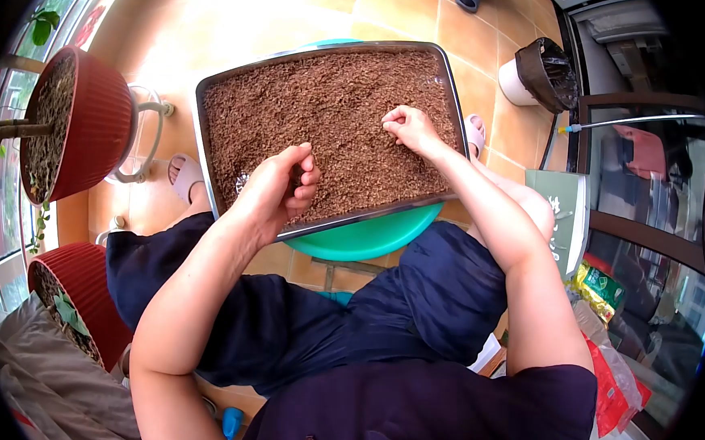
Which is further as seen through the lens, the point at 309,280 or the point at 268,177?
the point at 309,280

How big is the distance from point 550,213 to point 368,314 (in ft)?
1.289

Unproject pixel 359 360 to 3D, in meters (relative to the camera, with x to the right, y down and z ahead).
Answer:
(0.012, 0.207, 0.324)

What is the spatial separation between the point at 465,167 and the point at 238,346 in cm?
41.9

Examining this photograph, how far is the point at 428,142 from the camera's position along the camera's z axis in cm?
37.1

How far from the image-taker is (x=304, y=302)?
467 mm

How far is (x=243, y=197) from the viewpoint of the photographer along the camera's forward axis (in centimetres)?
23.8

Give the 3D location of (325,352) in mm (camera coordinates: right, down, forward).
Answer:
(-43, 216, 362)

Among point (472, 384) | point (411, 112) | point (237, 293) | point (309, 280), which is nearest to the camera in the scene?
point (472, 384)

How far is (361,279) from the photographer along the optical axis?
769 mm

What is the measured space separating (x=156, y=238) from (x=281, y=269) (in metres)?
0.432

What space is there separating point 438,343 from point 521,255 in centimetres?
21.1

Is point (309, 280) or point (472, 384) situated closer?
point (472, 384)

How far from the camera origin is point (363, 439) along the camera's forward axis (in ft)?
0.554

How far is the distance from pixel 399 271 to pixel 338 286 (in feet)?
1.085

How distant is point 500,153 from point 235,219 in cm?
93.9

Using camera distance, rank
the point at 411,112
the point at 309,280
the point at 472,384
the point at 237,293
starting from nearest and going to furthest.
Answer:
1. the point at 472,384
2. the point at 237,293
3. the point at 411,112
4. the point at 309,280

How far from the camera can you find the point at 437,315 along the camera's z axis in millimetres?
404

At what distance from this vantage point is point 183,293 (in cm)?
20.7

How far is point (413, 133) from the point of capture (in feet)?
1.276

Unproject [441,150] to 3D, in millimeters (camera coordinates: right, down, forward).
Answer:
(139, -108, 359)

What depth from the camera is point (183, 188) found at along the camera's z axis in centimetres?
56.1
